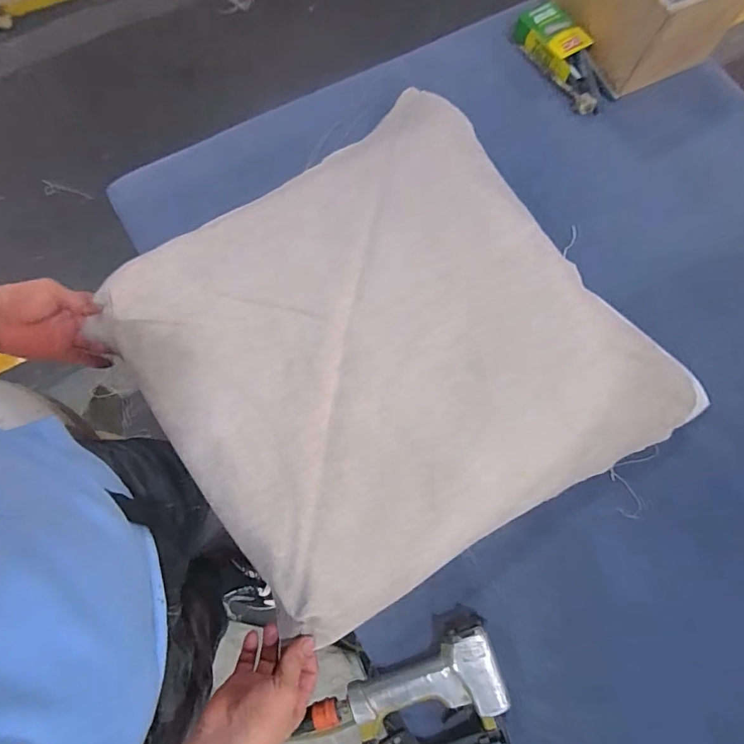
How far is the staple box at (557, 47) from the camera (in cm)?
75.9
